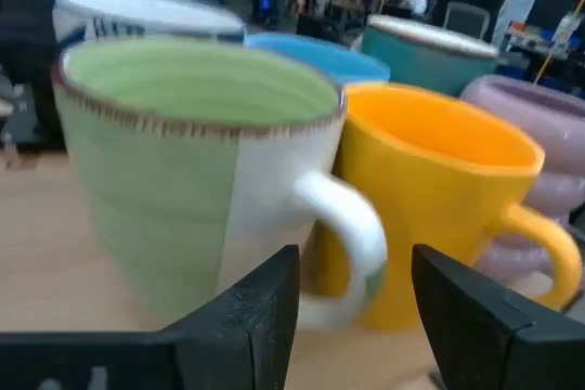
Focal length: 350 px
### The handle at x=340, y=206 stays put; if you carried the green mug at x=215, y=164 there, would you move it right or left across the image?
right

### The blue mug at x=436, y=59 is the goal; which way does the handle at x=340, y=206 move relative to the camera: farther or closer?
farther

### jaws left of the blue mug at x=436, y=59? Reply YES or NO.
YES

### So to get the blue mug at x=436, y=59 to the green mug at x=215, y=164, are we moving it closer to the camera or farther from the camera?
closer

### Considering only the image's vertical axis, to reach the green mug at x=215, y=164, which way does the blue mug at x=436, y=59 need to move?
down

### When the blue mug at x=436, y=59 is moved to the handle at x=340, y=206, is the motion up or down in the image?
down

